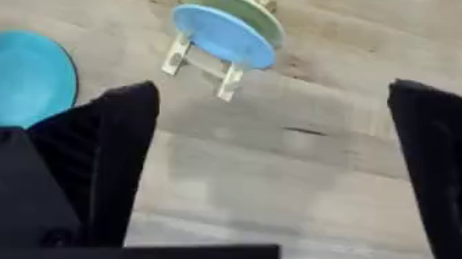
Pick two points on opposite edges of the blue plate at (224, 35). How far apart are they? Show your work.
Physical span ≈ 11.1 cm
Edges: (174, 11), (273, 60)
Span in the image = √((273 - 174)² + (60 - 11)²) = 110 px
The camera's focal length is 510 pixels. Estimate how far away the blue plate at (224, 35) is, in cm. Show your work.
Distance from the camera = focal length × physical span / span in the image = 510 × 11.1 / 110 = 51.5 cm
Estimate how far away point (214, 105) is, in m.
0.57
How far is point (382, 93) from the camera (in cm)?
62.1
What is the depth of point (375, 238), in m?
0.60
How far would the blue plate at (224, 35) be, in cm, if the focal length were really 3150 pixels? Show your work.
Distance from the camera = focal length × physical span / span in the image = 3150 × 11.1 / 110 = 317.9 cm
